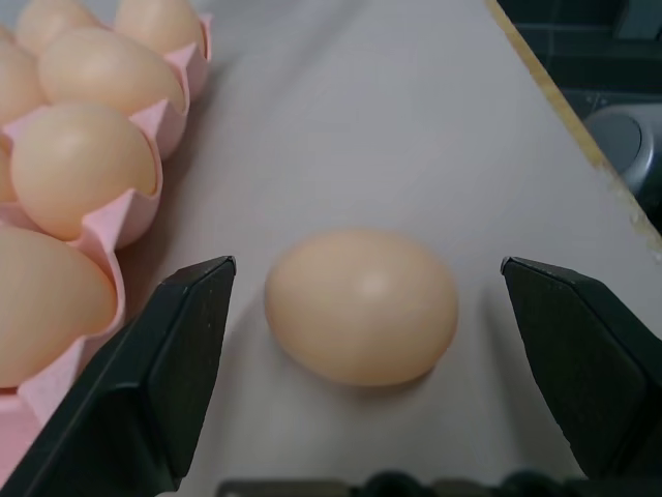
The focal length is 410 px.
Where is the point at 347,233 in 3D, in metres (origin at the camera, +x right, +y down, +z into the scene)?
(0.004, -0.004, 0.098)

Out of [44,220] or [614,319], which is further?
[44,220]

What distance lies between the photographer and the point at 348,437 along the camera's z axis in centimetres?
9.5

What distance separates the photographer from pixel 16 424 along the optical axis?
88mm

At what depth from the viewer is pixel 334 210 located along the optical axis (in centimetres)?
13.8

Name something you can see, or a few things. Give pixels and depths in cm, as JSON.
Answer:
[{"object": "egg", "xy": [362, 308], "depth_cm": 8.1}]

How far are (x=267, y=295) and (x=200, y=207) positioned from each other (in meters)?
0.068

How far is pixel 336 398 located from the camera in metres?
0.101

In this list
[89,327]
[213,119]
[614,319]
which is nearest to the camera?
[614,319]

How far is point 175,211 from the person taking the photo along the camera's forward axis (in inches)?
5.87

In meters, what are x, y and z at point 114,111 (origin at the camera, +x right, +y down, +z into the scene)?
(-0.065, -0.042, 0.122)

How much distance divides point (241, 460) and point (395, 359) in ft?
0.147

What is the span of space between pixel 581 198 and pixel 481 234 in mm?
37

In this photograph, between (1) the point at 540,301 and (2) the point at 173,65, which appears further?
(2) the point at 173,65

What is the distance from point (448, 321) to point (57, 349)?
87mm

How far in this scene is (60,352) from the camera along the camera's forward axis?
0.090 m

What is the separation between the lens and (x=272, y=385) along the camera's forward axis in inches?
4.12

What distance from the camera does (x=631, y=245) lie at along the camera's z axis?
116 millimetres
